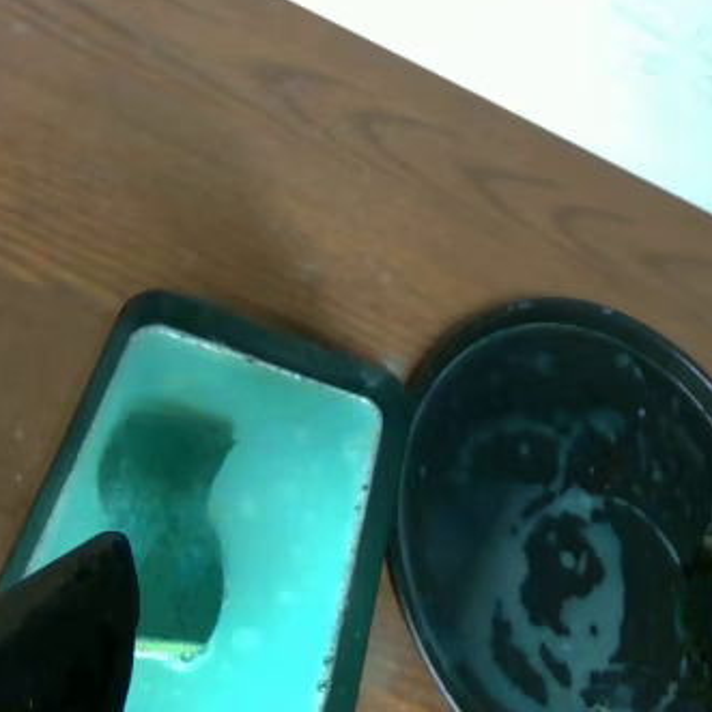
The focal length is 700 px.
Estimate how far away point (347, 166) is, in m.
0.57
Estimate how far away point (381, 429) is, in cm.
46.8
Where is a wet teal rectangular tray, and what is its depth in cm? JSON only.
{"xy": [229, 454], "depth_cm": 42.2}
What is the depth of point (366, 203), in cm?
55.7
